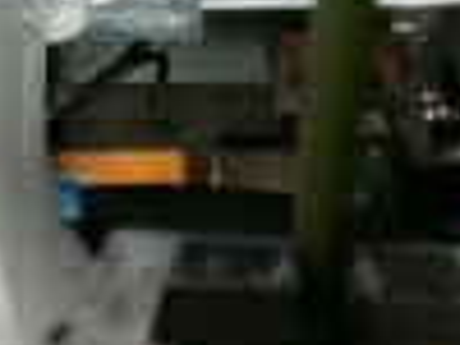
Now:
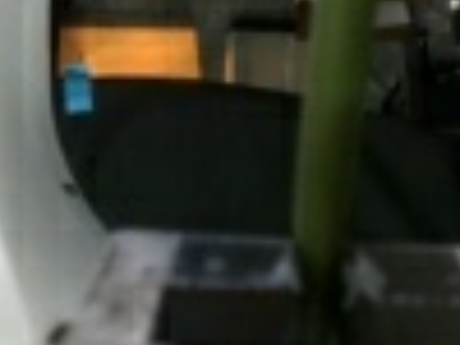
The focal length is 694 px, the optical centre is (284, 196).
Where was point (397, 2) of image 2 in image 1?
[377, 112]
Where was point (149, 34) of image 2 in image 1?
[136, 155]
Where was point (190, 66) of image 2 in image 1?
[177, 180]
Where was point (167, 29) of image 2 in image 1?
[154, 150]
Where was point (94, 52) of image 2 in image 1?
[82, 175]
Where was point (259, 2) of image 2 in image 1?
[243, 121]
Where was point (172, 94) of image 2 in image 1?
[160, 198]
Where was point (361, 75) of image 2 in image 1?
on the gripper
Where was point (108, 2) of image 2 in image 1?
[96, 126]
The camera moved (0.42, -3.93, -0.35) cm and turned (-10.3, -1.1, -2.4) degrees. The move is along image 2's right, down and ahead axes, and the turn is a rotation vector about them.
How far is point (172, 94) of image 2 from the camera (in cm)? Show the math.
Match in image 1: (160, 198)
Lens distortion: small
With the camera's turn undone = (160, 198) rotated by (10.3, 1.1, 2.4) degrees = (174, 67)
Shift in y = 67 - 94 = -27 px
Pixels from centre = 67 - 196 = -129 px
Depth = (focal length * move down - pixels from centre * move ahead) / shift = (694 * (-3.93) - (-129) * (-0.35)) / (-27) = (-2727.42 - 45.15) / (-27) = -2772.57 / (-27) = 102.7 cm
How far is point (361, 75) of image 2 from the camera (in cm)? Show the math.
Match in image 1: it moves with the camera, so can't triangulate
Depth by eye ~ 6.9 cm
